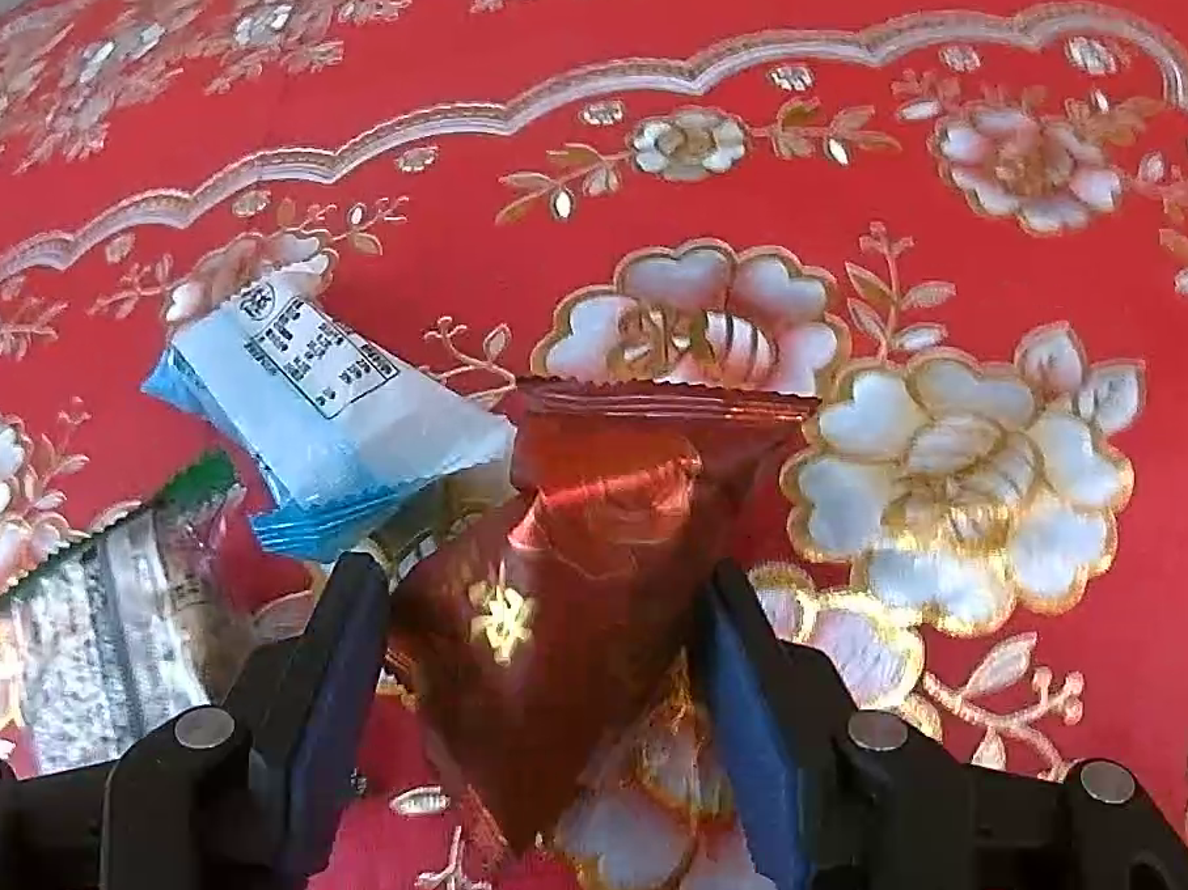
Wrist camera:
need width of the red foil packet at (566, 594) 35 millimetres
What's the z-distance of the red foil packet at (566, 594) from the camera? 102 millimetres
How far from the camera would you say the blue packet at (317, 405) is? 139 millimetres
